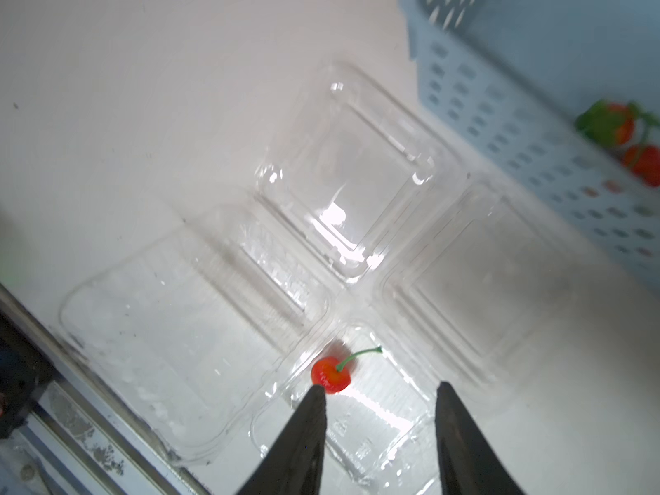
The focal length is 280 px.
Q: in the gripper frame, how should the end effector translate to align with the blue basket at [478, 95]? No need to be exact. Spell it out.
five centimetres to the right, then nine centimetres up
How far am I from the red strawberry at [651, 162], measured at the fingertips? No need to be exact. Spell it out.
twenty-one centimetres
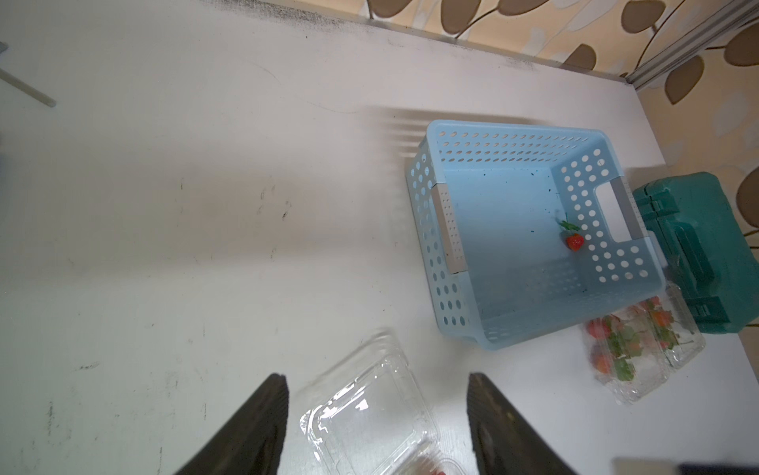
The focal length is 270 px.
How far am I from the blue basket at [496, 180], measured at the fingertips? No need to be exact. Spell it out.
thirty-six centimetres
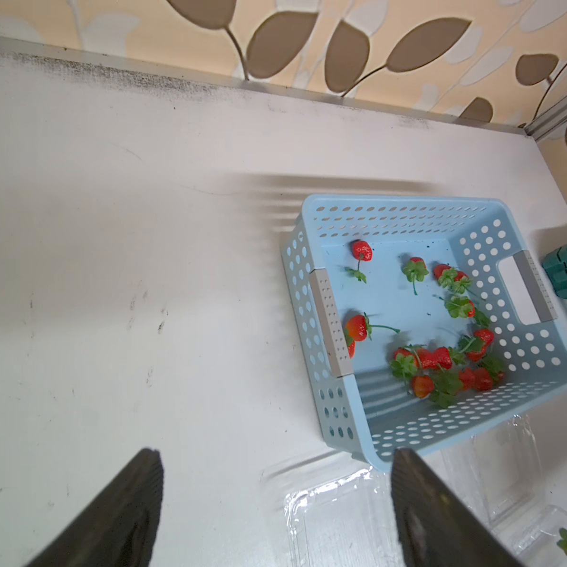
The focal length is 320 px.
How far am I from the light blue basket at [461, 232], measured at the fingertips? No need to be exact. Spell it out.
forty-four centimetres
